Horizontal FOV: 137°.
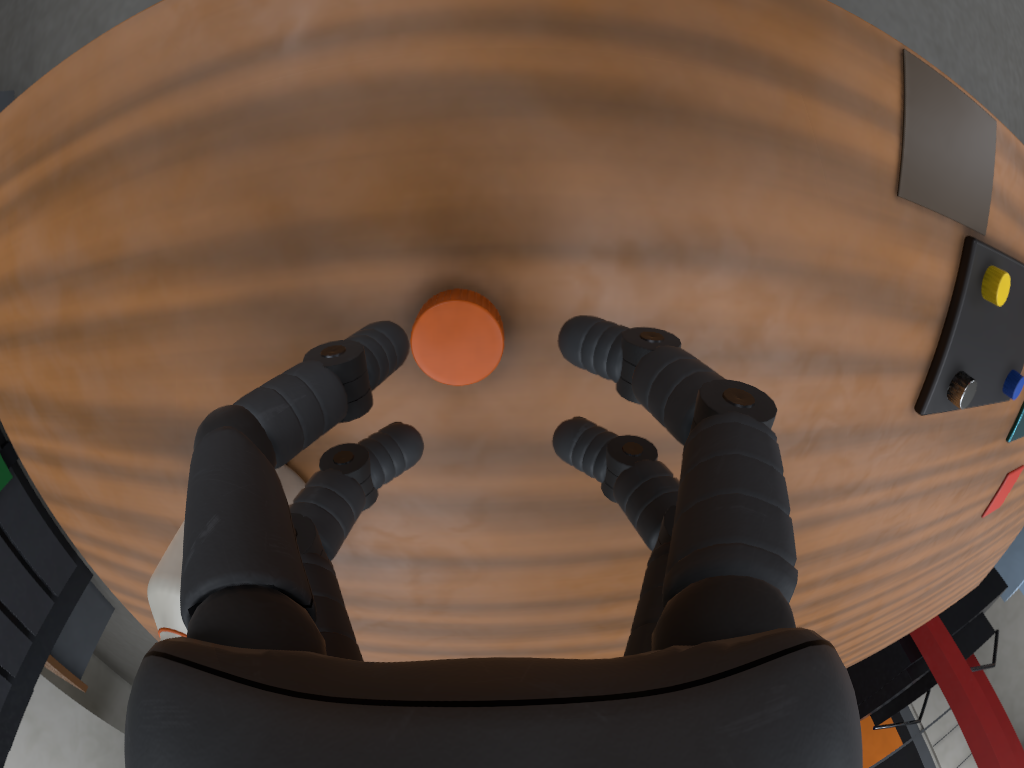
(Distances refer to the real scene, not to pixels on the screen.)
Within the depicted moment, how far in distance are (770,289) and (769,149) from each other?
0.223ft

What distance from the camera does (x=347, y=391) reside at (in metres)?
0.099

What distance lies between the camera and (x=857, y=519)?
0.934 ft

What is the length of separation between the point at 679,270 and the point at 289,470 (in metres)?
0.221

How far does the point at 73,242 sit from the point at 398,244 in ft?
0.655

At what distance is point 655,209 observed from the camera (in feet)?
0.527

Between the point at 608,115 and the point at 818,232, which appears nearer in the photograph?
the point at 608,115

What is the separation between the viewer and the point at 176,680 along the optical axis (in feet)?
0.077

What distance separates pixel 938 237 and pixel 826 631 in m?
0.543

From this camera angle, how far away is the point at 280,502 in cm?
6.1

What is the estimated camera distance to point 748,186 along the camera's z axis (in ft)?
0.509

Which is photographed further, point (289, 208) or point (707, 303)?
point (707, 303)

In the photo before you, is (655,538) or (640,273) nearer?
(655,538)

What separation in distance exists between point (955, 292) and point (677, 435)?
29.4 centimetres

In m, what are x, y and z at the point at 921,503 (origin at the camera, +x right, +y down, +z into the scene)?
(0.438, 0.128, 0.296)

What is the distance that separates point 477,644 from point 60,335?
393 millimetres

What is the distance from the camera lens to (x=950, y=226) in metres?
0.159

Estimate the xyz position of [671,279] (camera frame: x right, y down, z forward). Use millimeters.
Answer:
(70, -46, 176)

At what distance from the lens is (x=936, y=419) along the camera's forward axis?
0.237 m

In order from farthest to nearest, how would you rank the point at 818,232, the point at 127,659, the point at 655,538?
the point at 127,659, the point at 818,232, the point at 655,538

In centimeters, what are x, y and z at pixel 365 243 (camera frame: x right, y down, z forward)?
(-6.0, -5.7, 16.1)

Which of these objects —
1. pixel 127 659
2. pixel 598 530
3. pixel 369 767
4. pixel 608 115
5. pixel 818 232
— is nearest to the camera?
pixel 369 767

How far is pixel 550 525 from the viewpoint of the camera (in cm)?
24.5
